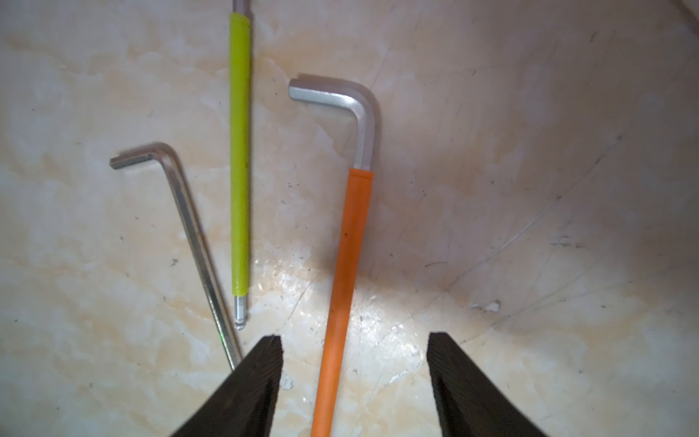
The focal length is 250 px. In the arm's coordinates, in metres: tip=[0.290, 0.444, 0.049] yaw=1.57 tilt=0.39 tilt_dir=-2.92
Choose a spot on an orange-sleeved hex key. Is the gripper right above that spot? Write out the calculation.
Orange-sleeved hex key: at (309, 88)
Going straight down, the gripper lands at: (356, 313)
Error right in the picture ≈ -0.021 m
Error up in the picture ≈ 0.103 m
Picture right, in the arm's axes = (cos(yaw), sin(yaw)) = (cos(1.57), sin(1.57)) = (0.001, 1.000)
Picture up, in the arm's axes = (-sin(yaw), cos(yaw)) = (-1.000, 0.001)
Move = error right * picture right + error up * picture up = -0.021 * (0.001, 1.000) + 0.103 * (-1.000, 0.001) = (-0.103, -0.021) m
New position = tip + move = (0.290, 0.444) + (-0.103, -0.021) = (0.187, 0.423) m
Length of the move = sqrt((-0.103)^2 + (-0.021)^2) = 0.105 m
Lined up (within 0.02 m)? 0.105 >= 0.02, so no
